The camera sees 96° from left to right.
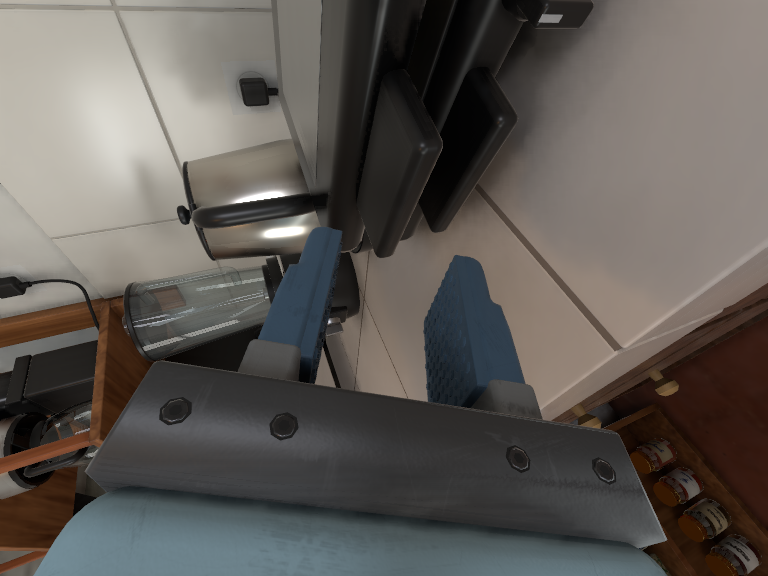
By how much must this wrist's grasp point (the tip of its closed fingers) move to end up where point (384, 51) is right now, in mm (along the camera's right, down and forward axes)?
(-1, -97, 13)

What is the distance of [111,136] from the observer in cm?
52.5

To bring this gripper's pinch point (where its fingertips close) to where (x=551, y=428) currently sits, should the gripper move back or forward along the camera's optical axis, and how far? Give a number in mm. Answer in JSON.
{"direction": "back", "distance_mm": 61}

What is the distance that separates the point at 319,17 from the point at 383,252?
0.12 m

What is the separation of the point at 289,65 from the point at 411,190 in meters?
0.18

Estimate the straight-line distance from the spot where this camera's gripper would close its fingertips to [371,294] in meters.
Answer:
0.42

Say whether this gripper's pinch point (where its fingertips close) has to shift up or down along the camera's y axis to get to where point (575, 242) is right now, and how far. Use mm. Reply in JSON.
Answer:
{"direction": "up", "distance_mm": 20}

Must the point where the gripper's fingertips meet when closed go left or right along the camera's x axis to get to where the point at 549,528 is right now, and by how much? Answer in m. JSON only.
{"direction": "right", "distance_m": 0.026}

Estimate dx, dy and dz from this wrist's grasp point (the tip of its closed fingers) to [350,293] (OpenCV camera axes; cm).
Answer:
(-6.1, 1.2, 48.1)

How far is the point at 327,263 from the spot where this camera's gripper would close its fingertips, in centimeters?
3.5

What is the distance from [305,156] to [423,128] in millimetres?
170

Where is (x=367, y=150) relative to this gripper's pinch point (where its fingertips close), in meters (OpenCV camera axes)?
(-0.011, -0.075, 0.063)

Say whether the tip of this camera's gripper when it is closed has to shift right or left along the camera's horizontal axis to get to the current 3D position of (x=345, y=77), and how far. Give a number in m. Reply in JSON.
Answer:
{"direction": "left", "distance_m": 0.019}

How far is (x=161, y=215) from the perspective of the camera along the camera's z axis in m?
0.65

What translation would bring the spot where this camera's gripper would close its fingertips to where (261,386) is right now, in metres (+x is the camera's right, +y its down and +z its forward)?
(-0.024, 0.021, -0.068)

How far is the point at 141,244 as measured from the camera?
26.89 inches

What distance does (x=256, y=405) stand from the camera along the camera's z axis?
6.1 centimetres

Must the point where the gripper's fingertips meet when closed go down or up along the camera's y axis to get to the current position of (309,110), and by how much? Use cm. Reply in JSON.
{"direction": "up", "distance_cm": 11.8}

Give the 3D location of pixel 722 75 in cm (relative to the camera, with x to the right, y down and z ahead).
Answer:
(10.8, -6.8, 10.9)

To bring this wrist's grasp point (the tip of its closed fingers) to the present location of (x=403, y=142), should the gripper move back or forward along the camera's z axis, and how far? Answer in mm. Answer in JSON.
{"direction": "forward", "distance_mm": 20}
